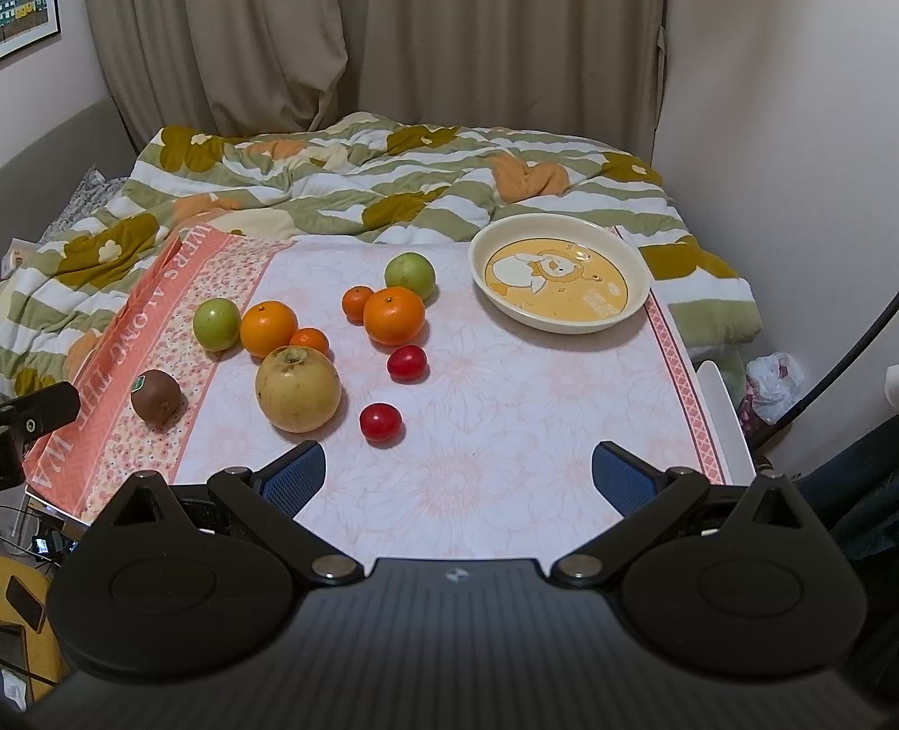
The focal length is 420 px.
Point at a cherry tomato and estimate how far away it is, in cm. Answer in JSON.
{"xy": [407, 363], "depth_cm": 36.1}
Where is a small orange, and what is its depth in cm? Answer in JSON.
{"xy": [269, 323], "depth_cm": 36.6}
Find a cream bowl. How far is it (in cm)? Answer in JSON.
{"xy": [522, 226], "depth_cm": 50.2}
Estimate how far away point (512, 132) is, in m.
1.283
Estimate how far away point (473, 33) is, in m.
1.158
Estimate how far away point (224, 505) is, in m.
0.073
